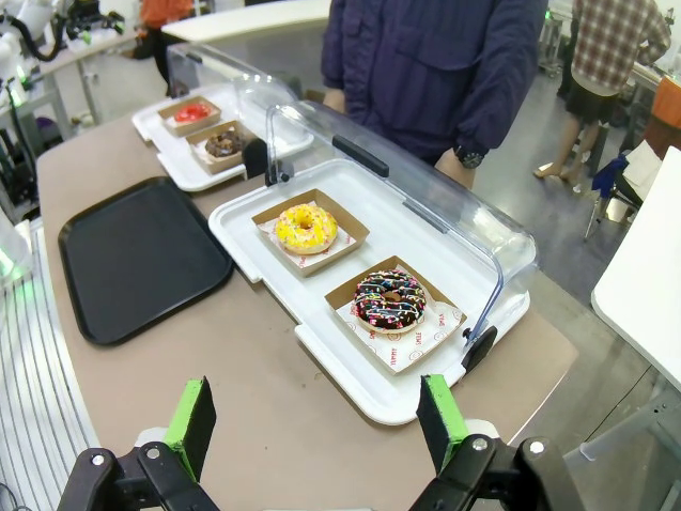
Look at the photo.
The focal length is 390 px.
The distance from the camera to point (554, 61) is 403.1 cm.
The camera sees the yellow donut near (306, 228) at a depth of 59.6 cm.
From the viewpoint of this photo, the black tray near (138, 257) is 58.0 cm away.
Between point (600, 73) and point (72, 83), the greater distance from the camera belongs to point (72, 83).
The range from the camera to point (624, 474) is 98.4 cm.
From the camera's viewpoint, the closer of point (206, 349) and point (636, 407) is point (206, 349).
Looking through the camera, point (259, 97) is about 62.7 cm away.
